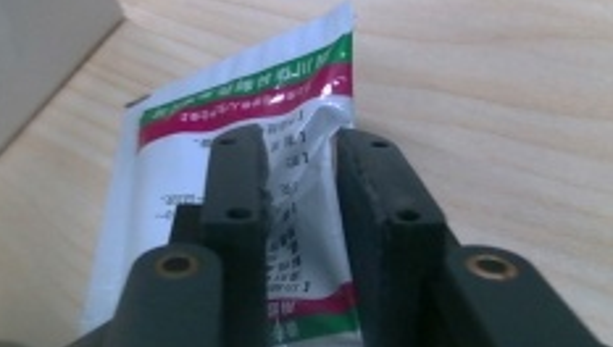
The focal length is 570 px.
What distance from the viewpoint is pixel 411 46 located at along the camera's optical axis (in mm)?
146

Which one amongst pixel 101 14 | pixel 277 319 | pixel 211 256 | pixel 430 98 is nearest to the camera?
pixel 211 256

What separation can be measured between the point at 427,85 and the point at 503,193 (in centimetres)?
3.2

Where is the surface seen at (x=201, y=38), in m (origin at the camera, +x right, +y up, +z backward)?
(-0.030, 0.039, -0.159)

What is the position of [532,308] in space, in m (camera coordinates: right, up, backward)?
(0.024, -0.014, -0.065)

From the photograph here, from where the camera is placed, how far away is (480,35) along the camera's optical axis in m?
0.144

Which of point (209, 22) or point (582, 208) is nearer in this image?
point (582, 208)

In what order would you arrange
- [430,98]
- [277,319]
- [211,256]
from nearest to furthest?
[211,256] → [277,319] → [430,98]

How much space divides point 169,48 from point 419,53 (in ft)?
0.226

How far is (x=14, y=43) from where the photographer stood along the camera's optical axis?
13.9cm

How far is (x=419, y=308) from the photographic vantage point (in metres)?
0.078

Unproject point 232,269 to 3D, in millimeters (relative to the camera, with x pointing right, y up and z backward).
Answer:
(-10, -13, -75)

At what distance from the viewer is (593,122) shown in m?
0.128

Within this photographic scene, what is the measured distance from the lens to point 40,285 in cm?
12.8

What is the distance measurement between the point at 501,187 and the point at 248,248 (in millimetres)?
69

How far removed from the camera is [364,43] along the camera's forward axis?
5.86 inches

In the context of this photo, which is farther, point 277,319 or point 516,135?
point 516,135

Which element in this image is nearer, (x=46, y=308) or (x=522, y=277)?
(x=522, y=277)

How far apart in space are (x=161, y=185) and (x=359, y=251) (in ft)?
0.156

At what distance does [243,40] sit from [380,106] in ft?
0.145

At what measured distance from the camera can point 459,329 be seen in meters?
0.067

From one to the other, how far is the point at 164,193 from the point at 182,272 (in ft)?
0.153

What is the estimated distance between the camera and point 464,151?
129mm
